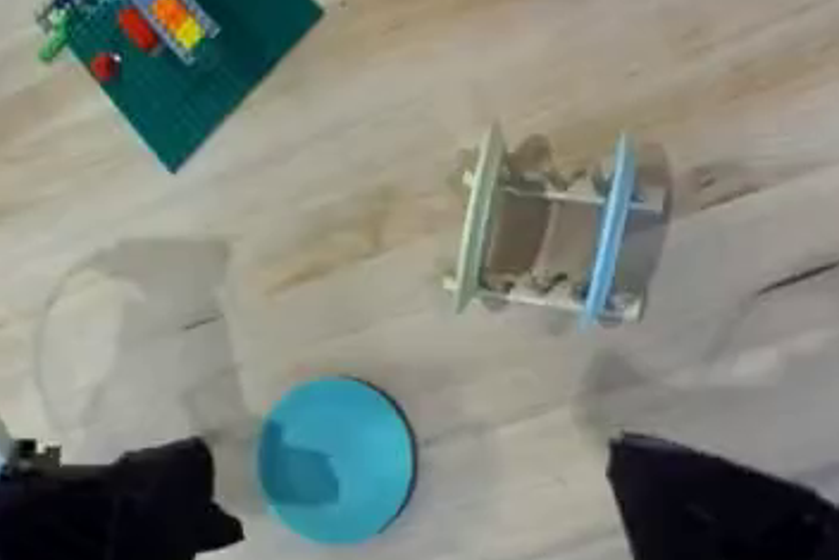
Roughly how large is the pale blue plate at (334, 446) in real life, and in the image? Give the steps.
True size ≈ 11.1 cm
Opposite edges: (337, 380), (337, 542)
Apparent size = 542 - 380 = 162 px
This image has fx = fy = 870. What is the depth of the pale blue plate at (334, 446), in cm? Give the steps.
Distance from the camera = focal length · true size / apparent size = 870 · 11.1 / 162 = 59.6 cm
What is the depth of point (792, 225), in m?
0.521
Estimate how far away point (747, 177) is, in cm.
52.9
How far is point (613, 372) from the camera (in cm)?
55.1
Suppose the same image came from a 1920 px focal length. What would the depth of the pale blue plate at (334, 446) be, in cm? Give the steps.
Distance from the camera = focal length · true size / apparent size = 1920 · 11.1 / 162 = 131.6 cm
